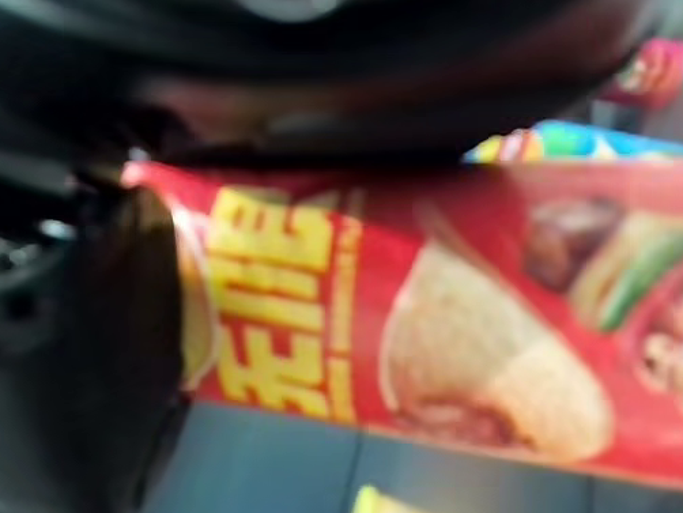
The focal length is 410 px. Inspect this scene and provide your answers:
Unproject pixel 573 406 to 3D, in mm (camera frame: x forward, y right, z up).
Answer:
(79, 44, -28)

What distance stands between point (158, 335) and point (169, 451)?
28mm

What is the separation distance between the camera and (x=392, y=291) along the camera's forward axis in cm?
7.8

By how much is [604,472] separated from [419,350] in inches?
1.60

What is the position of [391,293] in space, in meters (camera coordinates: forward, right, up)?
(0.079, 0.009, -0.007)

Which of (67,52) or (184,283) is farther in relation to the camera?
(184,283)

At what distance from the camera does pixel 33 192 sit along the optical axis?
5.9 centimetres

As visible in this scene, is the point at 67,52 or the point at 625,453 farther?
the point at 625,453

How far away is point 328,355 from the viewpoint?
3.24 inches

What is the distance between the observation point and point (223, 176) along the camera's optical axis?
0.079 m

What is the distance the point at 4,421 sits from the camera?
6.5 cm

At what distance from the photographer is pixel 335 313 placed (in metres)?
0.079

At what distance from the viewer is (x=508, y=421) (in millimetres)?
81

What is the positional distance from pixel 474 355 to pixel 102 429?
0.069 metres

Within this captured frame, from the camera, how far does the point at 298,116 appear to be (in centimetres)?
6.0

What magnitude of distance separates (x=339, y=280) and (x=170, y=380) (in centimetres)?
3.9

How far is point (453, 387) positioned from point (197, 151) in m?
0.065

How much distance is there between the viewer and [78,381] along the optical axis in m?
0.064

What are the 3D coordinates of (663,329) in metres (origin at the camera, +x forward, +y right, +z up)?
(0.075, 0.057, -0.013)

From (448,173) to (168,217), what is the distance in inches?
2.06
